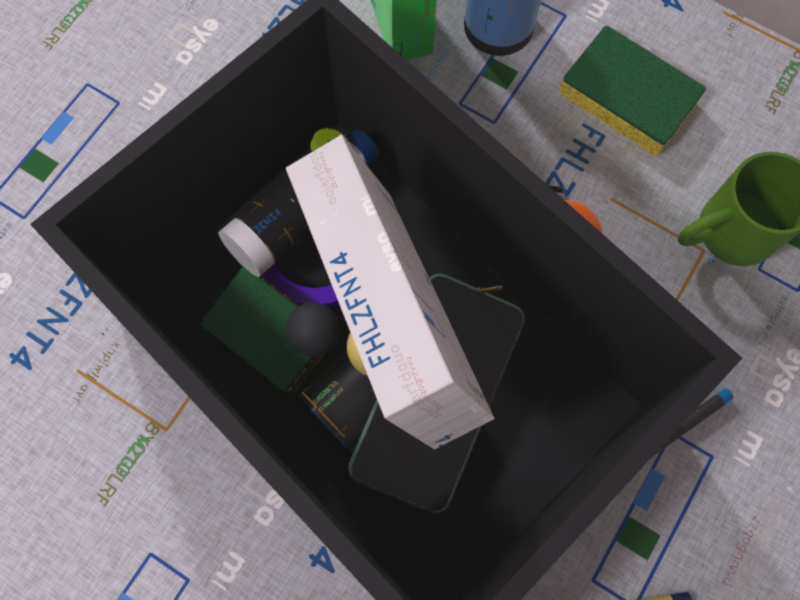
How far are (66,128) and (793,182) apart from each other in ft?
2.052

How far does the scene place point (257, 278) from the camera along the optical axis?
65.6 centimetres

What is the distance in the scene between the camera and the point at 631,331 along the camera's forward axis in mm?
591

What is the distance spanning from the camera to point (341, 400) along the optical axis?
1.950 ft

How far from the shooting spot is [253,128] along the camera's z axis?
64.8 cm

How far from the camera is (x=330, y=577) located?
0.644 meters

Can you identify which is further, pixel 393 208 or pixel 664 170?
pixel 664 170

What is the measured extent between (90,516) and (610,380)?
42.6cm

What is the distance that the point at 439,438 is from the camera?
0.504 metres

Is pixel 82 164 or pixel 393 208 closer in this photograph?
pixel 393 208

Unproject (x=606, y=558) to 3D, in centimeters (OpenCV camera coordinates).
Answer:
(15.9, 19.9, 64.9)

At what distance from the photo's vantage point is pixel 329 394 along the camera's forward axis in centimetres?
59.9

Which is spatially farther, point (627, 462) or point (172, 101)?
point (172, 101)

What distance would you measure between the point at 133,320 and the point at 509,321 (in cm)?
25.6

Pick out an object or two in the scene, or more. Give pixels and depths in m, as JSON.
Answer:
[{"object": "sponge", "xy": [631, 90], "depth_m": 0.738}, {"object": "box", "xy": [387, 298], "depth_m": 0.472}]

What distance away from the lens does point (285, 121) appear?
0.678 metres

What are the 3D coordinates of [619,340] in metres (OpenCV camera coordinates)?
(0.161, 0.030, 0.619)

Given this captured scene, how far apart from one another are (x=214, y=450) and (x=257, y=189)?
22.5cm
